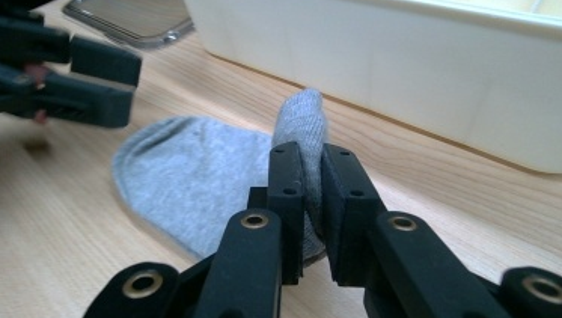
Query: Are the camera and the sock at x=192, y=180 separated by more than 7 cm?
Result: Yes
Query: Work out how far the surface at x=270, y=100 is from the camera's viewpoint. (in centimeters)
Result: 22.9 cm
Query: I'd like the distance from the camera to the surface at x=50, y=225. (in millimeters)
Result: 183 mm
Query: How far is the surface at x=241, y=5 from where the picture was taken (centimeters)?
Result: 20.8 cm
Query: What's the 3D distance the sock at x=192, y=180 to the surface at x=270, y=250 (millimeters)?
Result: 133 mm
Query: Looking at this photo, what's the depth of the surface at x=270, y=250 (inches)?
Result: 2.4 in
